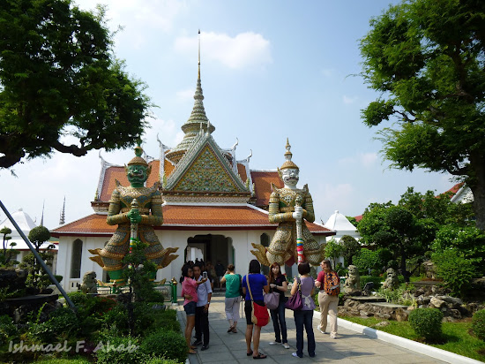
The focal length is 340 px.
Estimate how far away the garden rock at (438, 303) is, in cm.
755.1
